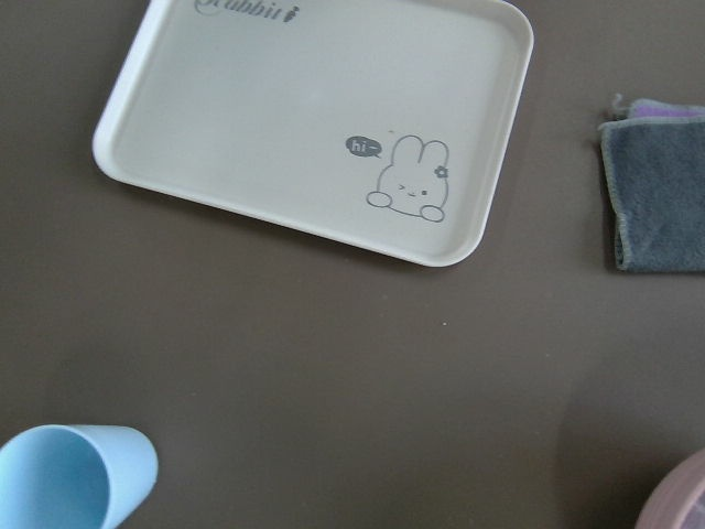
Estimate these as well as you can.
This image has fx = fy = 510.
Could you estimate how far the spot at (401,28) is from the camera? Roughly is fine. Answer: Approximately 41 centimeters.
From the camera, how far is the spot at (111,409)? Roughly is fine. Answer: Approximately 37 centimeters.
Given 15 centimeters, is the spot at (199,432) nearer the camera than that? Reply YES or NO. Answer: NO.
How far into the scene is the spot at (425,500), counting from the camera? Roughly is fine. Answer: Approximately 34 centimeters.
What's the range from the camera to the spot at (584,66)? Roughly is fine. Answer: Approximately 40 centimeters.
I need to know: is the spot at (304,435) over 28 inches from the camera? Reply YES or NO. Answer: NO.
